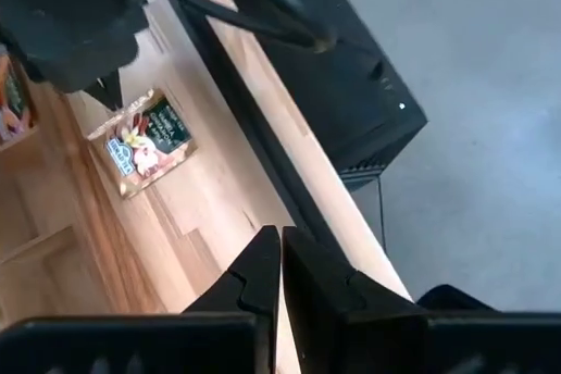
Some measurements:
Query: If the black frame rail @ (245, 110) were exchanged with the reddish packet @ (5, 97), would the black frame rail @ (245, 110) have to travel leftward in the camera's view?
Result: yes
Query: Camera's view: is rightward or leftward the way to push the reddish packet @ (5, 97) so it ends up touching the black frame rail @ (245, 110)?
Result: rightward
